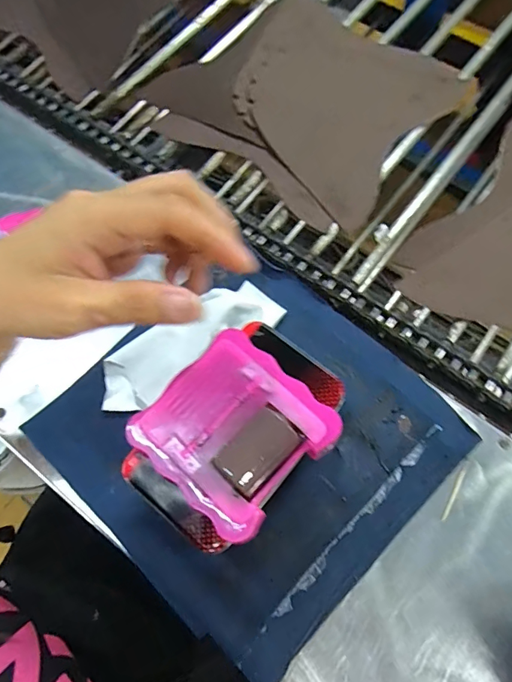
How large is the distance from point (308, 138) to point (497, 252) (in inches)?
9.84

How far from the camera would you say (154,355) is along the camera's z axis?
0.437 meters

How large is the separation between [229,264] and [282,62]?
51.0cm

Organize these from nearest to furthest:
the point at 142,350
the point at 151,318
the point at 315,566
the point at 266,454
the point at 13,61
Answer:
the point at 151,318 → the point at 266,454 → the point at 315,566 → the point at 142,350 → the point at 13,61

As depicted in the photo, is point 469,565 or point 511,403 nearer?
point 469,565

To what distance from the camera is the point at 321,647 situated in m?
0.347

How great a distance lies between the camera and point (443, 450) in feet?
1.327

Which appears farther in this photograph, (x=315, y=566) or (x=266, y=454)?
(x=315, y=566)

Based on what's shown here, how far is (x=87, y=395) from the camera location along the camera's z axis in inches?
16.40

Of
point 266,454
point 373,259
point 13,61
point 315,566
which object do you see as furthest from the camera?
point 13,61

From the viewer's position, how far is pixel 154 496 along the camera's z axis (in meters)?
0.302

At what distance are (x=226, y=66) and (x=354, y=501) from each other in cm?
55.6

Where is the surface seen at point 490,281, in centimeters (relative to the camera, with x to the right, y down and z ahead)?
(24.7, -5.8, 49.2)

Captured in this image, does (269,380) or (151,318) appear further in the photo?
(269,380)

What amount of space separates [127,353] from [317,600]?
11.09 inches

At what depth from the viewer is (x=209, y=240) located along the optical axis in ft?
0.638

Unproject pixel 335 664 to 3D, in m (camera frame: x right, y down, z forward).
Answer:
(0.064, 0.267, 0.343)

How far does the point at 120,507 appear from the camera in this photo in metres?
0.382

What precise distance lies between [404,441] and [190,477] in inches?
8.70

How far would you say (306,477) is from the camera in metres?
0.394

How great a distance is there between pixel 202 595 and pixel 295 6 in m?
0.735

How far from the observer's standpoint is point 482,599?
14.26 inches

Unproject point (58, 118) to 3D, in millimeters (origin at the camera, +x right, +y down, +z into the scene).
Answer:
(-261, -287, 602)
